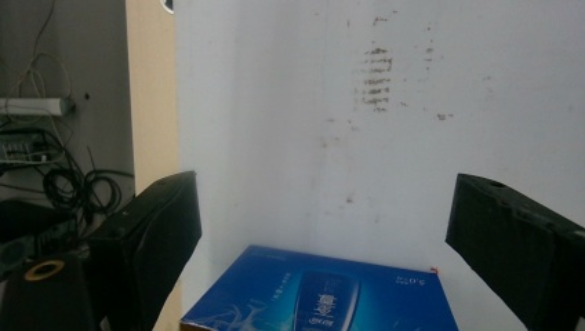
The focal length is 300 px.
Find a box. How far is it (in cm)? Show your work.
Pixel: (283, 290)
Edges: (211, 288), (440, 288)
Size in pixels = 440 - 211 = 229 px
True size ≈ 25.4 cm
Distance = focal length × true size / size in pixels = 300 × 25.4 / 229 = 33.3 cm
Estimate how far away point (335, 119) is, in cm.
36.8
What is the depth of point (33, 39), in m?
1.253
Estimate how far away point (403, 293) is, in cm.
32.6
